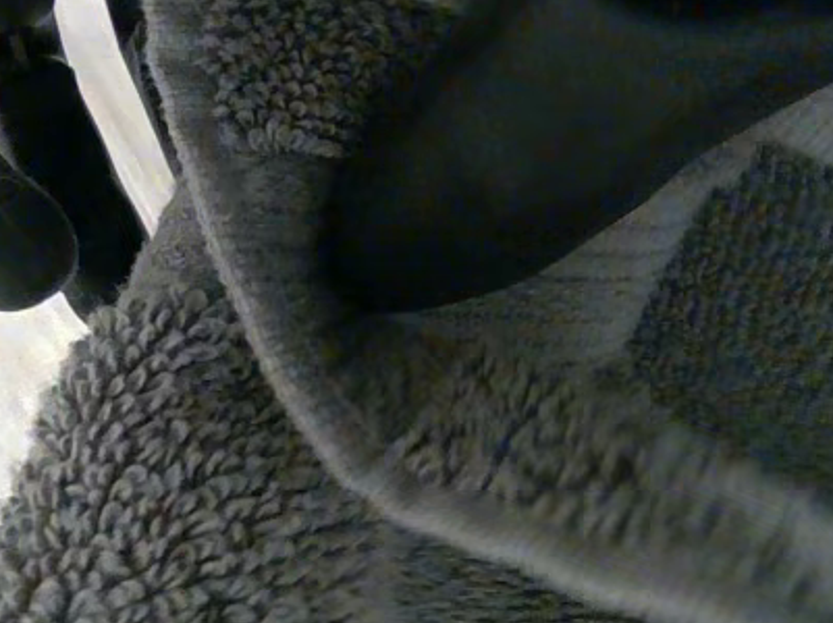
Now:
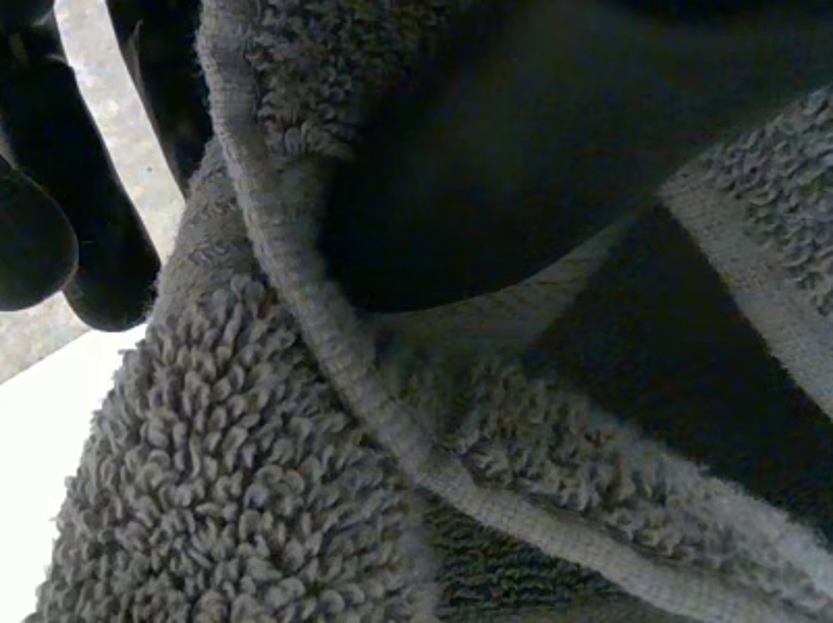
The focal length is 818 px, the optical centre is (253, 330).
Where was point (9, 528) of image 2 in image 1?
out of view
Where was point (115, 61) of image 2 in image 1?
hidden
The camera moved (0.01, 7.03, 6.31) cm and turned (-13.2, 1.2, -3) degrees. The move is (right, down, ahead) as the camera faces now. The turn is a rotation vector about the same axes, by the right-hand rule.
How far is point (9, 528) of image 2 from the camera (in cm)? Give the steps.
Match in image 1: out of view, so can't triangulate
Depth ~ 43.6 cm
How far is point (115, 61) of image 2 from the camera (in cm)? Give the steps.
Match in image 1: hidden, so can't triangulate
Depth ~ 61.9 cm
